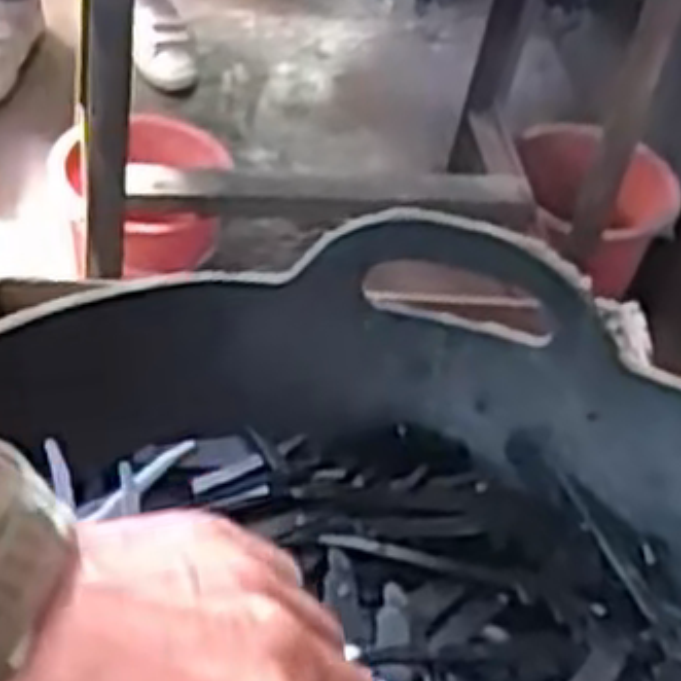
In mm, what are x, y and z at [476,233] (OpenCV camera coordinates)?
(54, -43, 587)

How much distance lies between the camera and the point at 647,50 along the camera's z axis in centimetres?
139.3

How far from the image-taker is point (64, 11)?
251.6 cm

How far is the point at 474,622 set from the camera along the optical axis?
575 mm

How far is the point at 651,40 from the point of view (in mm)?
1388

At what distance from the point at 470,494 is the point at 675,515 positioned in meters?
0.087

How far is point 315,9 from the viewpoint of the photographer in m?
2.522

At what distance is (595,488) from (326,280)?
143 mm

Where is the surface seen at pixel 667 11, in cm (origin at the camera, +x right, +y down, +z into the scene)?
(30.5, -30.7, 136.6)

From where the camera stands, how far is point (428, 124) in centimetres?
207.9

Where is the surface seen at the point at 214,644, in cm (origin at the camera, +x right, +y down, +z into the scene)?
(-3.4, 8.1, 40.0)

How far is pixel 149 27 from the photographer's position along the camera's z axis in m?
2.261

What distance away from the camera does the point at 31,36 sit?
2266 mm

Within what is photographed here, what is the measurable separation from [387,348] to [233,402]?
73 mm

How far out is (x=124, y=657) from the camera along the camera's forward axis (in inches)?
15.22

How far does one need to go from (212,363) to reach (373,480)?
0.292 feet
